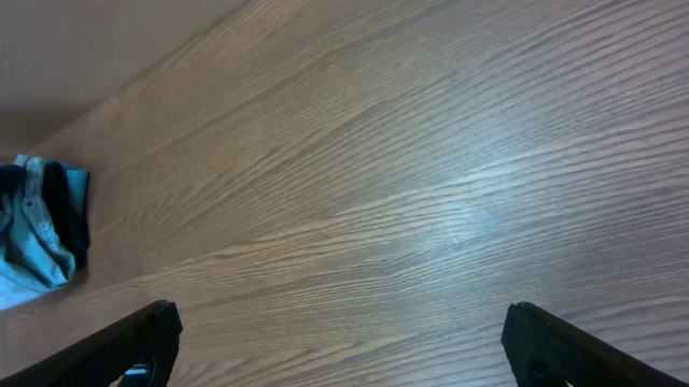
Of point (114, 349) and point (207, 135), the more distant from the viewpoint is point (207, 135).
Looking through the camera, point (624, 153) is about 33 cm away.
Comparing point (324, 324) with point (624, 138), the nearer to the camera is point (624, 138).
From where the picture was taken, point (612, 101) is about 34 cm away.
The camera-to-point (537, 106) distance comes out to 37 cm.
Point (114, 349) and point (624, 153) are 42 cm apart.
